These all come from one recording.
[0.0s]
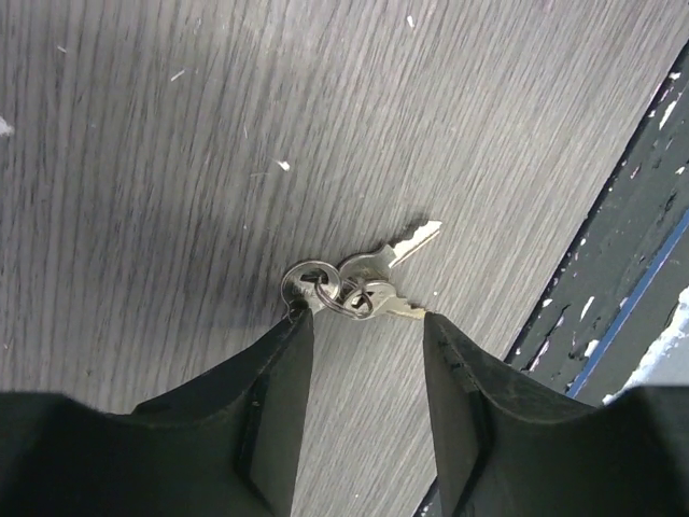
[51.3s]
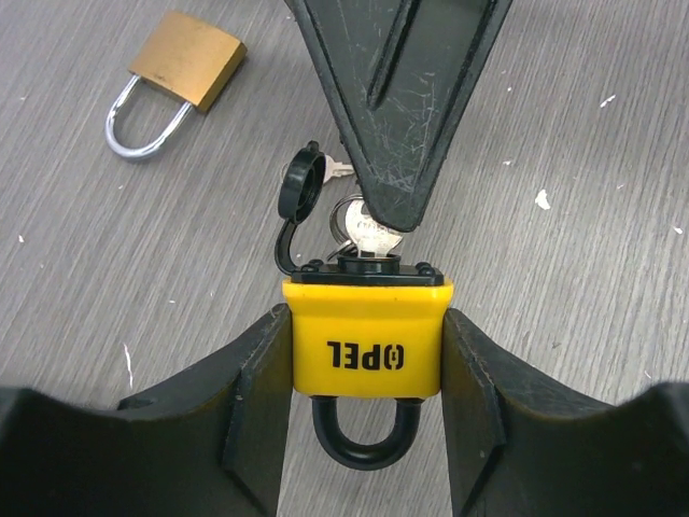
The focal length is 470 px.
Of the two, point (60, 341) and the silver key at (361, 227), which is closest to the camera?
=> That would be the silver key at (361, 227).
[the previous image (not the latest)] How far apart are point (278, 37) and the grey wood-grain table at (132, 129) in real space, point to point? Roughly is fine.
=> Roughly 40 millimetres in a straight line.
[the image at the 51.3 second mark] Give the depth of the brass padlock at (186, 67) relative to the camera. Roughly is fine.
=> That's 297 millimetres.
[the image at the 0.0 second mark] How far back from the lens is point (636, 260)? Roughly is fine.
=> Around 210 millimetres.
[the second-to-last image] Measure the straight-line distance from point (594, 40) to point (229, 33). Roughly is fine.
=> About 113 millimetres, straight-line.
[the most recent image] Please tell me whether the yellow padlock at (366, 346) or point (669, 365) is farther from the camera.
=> Probably point (669, 365).
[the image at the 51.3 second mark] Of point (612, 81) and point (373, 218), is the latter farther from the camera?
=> No.
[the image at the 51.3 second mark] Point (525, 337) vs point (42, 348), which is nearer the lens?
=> Point (525, 337) sits closer.
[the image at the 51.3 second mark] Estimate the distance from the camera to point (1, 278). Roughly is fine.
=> Looks like 311 millimetres.
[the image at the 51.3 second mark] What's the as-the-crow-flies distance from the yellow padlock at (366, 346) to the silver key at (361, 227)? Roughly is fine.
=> About 35 millimetres.
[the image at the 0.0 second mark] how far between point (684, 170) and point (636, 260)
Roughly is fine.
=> About 44 millimetres apart.
